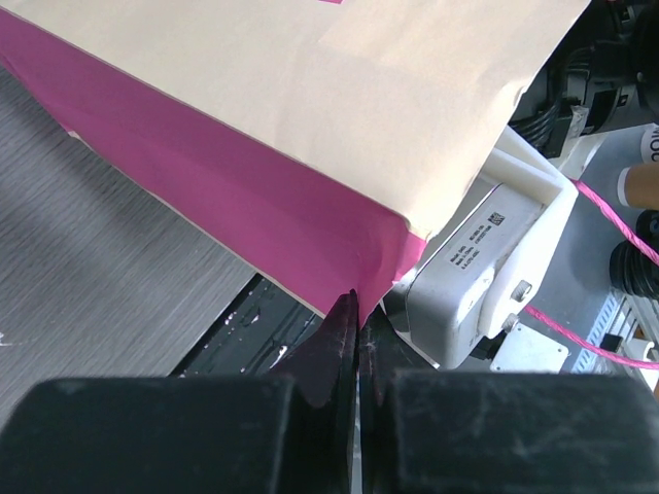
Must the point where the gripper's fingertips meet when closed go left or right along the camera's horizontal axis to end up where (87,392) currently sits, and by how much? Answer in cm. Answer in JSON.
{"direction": "left", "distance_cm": 2.8}

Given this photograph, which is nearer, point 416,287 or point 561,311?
point 416,287

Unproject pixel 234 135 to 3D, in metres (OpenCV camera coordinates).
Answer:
(-0.023, -0.028, 0.112)

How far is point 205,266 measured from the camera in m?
0.345

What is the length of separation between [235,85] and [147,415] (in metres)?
0.092

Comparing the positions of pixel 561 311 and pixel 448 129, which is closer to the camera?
pixel 448 129

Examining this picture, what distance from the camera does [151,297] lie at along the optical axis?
32.7 cm

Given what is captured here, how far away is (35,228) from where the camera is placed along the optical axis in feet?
0.949

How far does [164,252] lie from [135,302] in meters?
0.039

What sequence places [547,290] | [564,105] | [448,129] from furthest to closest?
[547,290]
[564,105]
[448,129]

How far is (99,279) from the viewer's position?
309 millimetres

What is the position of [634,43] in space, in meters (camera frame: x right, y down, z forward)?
(0.101, -0.067, 0.139)

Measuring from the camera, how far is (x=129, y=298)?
0.319 m

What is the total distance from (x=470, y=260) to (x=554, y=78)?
0.087 meters

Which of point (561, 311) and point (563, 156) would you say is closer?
point (563, 156)

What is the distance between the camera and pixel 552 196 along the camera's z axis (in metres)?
0.105

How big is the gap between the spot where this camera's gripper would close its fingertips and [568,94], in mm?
104

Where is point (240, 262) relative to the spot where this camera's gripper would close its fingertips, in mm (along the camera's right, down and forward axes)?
(-79, -6, 211)

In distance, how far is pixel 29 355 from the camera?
0.956 feet

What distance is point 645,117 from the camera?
0.155m

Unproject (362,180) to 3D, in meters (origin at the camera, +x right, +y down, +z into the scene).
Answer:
(0.007, -0.014, 0.095)

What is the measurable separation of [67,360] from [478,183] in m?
0.296

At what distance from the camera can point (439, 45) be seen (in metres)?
0.098

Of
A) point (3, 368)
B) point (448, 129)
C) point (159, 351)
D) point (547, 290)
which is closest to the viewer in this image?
point (448, 129)

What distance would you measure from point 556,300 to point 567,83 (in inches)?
20.39

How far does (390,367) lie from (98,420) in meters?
0.058

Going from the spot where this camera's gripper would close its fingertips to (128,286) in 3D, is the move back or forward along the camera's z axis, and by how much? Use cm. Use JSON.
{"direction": "forward", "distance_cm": 16.9}
